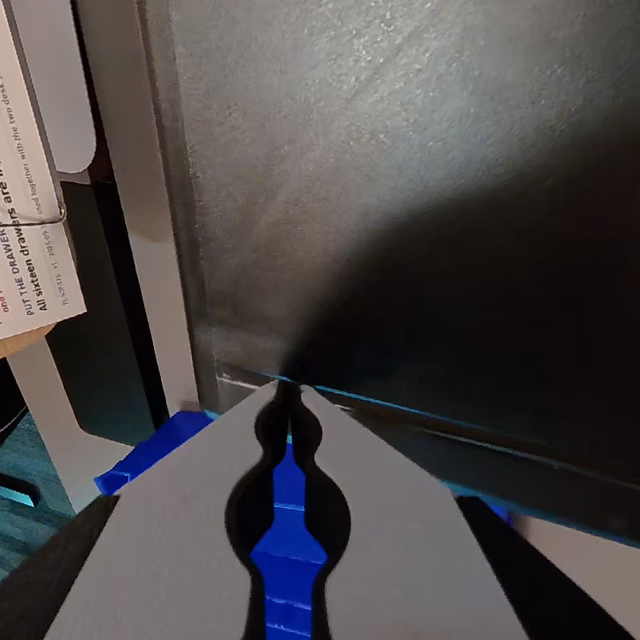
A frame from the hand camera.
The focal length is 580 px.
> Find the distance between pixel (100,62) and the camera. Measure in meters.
About 0.373 meters.
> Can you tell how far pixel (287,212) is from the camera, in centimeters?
The camera is 12.9 centimeters from pixel (287,212).
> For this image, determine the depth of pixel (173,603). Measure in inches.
Maybe 2.8 inches.
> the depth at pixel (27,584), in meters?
Roughly 0.072 meters.
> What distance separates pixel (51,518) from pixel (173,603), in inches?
It's about 103.4 inches.
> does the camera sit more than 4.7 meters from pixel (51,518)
No
